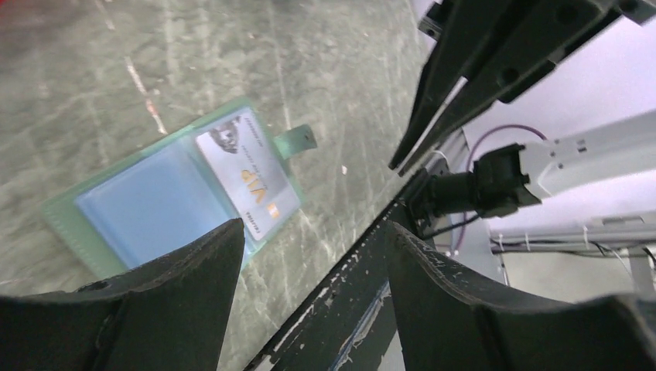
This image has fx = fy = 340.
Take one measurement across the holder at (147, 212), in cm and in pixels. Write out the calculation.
True size ~ 17.0 cm
Edge pixels: (87, 265), (316, 142)
Apparent size = sqrt((316 - 87)**2 + (265 - 142)**2) = 260 px
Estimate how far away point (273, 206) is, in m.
0.263
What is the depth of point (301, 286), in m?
0.288
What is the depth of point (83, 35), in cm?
18.6
